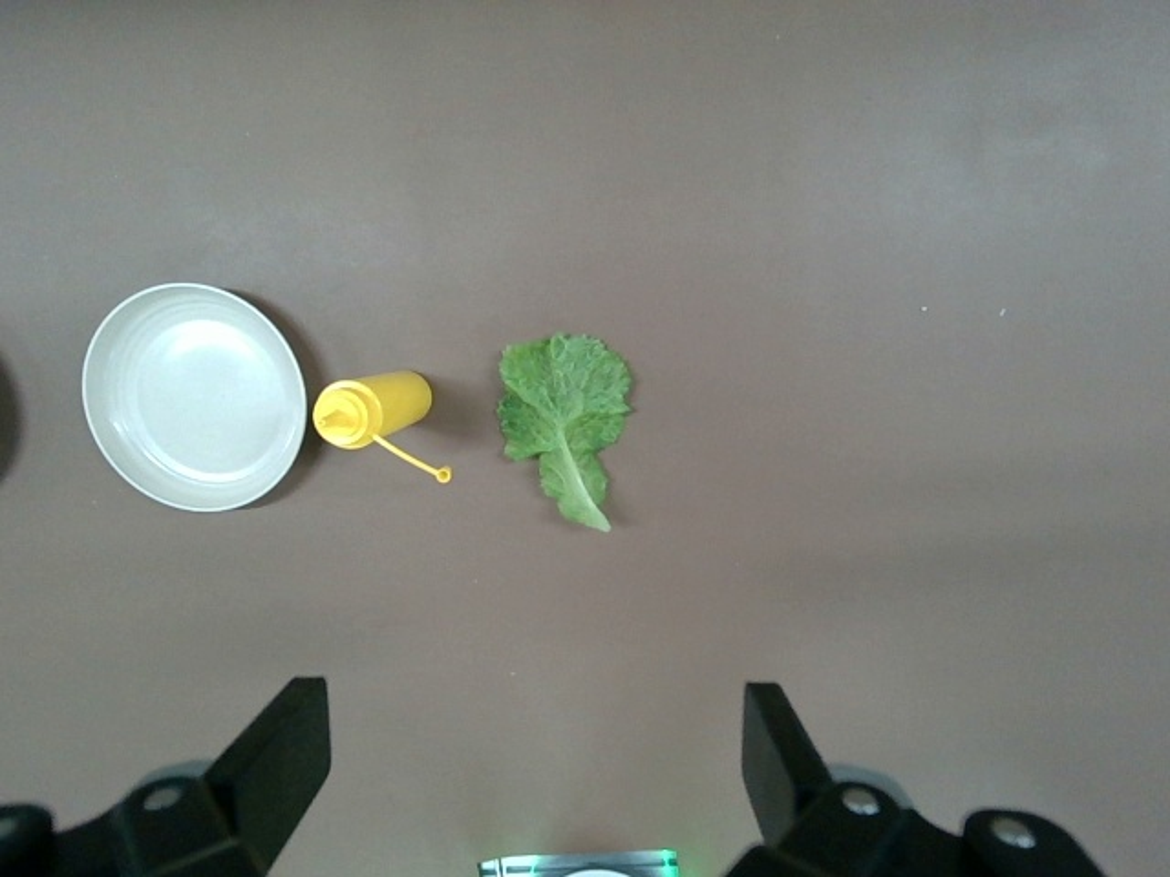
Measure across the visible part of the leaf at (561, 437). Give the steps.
True size ~ 14.5 cm
Edges: (557, 504), (568, 334)
Apparent size = sqrt((568 - 557)**2 + (504 - 334)**2) = 170 px
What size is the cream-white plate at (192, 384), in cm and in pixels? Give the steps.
True size ~ 19.9 cm
Edges: (194, 284), (194, 510)
Apparent size = 510 - 284 = 226 px
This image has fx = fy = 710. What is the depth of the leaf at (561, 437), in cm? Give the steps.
Depth = focal length * true size / apparent size = 710 * 14.5 / 170 = 60.6 cm
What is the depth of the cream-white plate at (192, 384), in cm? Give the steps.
Depth = focal length * true size / apparent size = 710 * 19.9 / 226 = 62.5 cm
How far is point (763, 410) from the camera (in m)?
0.612
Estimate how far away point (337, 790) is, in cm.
69.8
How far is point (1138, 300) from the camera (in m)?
0.581
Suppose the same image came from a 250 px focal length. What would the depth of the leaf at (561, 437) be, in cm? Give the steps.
Depth = focal length * true size / apparent size = 250 * 14.5 / 170 = 21.3 cm
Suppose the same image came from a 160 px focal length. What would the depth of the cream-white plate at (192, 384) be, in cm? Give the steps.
Depth = focal length * true size / apparent size = 160 * 19.9 / 226 = 14.1 cm
